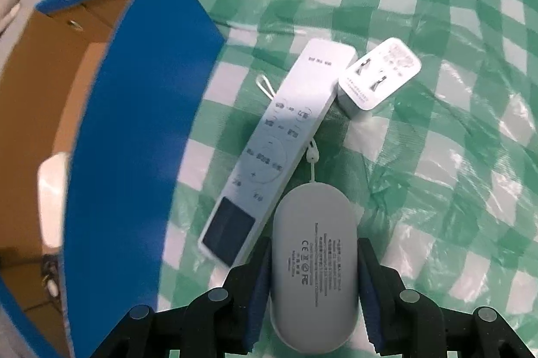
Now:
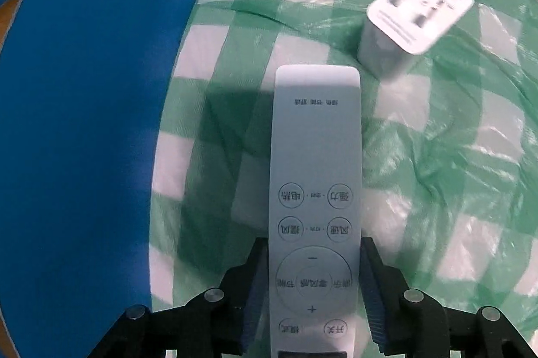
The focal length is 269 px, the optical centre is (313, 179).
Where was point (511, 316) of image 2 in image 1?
hidden
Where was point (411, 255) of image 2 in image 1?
hidden
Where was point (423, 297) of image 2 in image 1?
on the gripper
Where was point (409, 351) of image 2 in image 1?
on the gripper
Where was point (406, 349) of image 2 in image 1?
on the gripper
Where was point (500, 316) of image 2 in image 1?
on the gripper
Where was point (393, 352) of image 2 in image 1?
on the gripper
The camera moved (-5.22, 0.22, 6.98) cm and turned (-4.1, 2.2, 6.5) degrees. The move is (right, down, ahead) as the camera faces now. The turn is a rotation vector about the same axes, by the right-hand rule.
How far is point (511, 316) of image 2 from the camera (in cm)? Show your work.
In image 1: hidden, so can't triangulate
Depth ≈ 10.8 cm
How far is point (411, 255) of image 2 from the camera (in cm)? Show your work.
In image 1: hidden, so can't triangulate
Depth ≈ 11.4 cm
